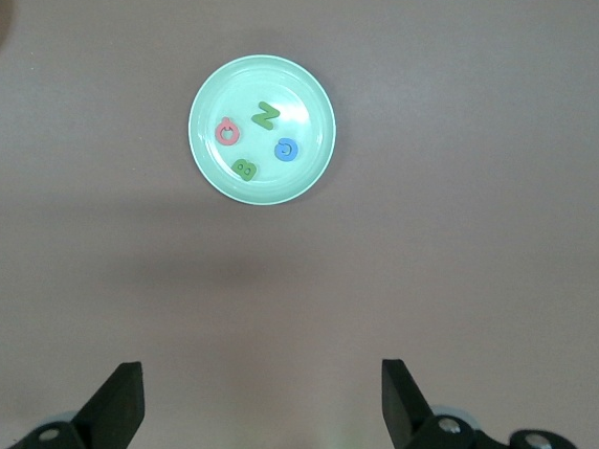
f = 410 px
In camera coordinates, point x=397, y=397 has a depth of 12.7 centimeters.
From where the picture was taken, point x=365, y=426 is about 65.8 centimeters away.
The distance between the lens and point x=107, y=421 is 11.8 centimeters.
